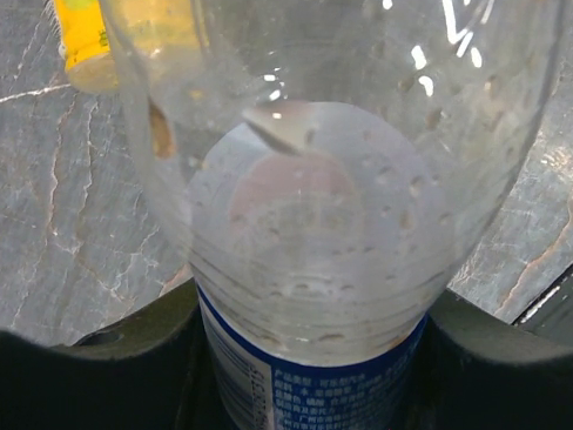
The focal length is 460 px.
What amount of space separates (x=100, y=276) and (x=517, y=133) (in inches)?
10.68

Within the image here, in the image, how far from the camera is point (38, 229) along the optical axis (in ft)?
1.00

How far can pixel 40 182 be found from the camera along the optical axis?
0.30m

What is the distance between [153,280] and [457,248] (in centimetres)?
19.2

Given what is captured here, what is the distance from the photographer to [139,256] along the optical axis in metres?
0.30

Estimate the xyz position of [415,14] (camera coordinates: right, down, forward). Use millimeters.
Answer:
(67, -104, 230)

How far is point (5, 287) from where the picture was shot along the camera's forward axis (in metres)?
0.32

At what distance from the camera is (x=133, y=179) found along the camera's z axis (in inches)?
11.39

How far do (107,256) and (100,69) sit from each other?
0.13 metres

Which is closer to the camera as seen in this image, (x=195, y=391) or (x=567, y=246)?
(x=195, y=391)

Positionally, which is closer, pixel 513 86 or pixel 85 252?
pixel 513 86

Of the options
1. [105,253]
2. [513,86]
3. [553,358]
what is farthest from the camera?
[105,253]

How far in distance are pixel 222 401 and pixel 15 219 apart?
258 mm

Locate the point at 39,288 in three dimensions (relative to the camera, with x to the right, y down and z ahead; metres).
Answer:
(-0.161, 0.048, 0.314)

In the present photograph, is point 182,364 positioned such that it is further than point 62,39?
No

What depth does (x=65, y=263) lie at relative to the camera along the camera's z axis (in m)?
0.31

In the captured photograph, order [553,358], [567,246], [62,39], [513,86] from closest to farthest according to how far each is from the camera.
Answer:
[553,358] → [62,39] → [513,86] → [567,246]

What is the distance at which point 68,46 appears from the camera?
0.21m

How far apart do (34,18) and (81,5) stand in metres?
0.09

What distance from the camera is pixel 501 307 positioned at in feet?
0.93

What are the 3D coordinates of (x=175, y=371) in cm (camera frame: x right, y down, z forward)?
(-1.7, 2.4, 7.4)

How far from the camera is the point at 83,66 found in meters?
0.21

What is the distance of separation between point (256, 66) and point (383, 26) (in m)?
0.07
